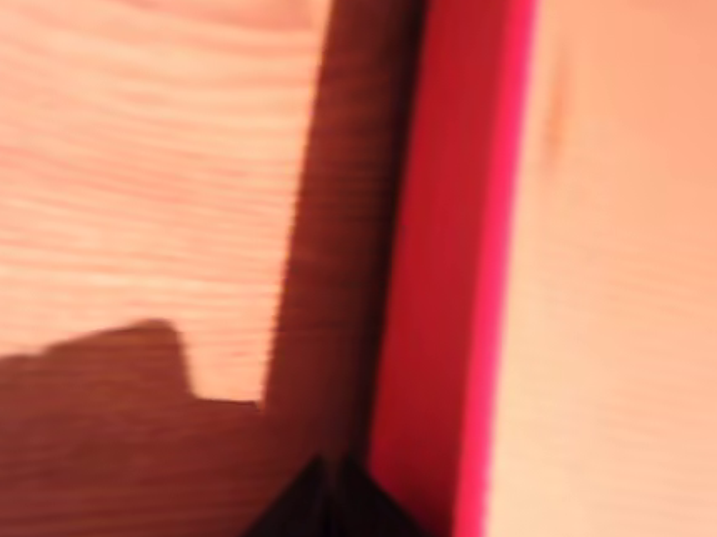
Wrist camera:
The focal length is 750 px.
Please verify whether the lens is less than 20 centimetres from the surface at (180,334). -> Yes
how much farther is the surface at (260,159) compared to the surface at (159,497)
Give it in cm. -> 3 centimetres
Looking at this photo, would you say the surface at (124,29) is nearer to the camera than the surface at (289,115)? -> Yes
